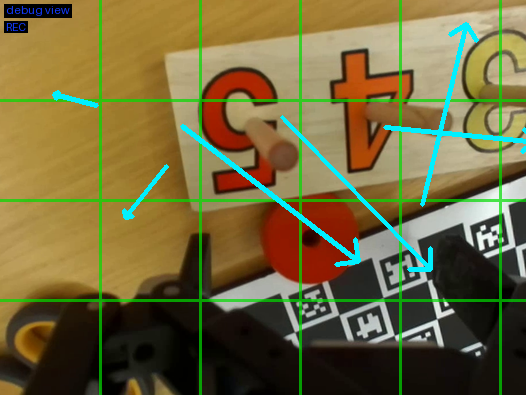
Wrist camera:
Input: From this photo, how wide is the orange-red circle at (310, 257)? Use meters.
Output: Probably around 0.036 m.
